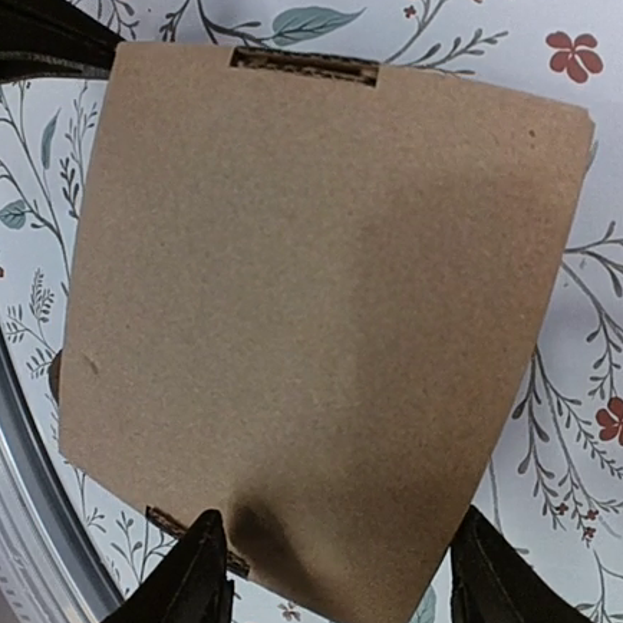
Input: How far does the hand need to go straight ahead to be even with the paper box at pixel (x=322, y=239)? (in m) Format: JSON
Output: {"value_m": 0.015}
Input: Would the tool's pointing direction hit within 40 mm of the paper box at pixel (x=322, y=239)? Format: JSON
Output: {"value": false}
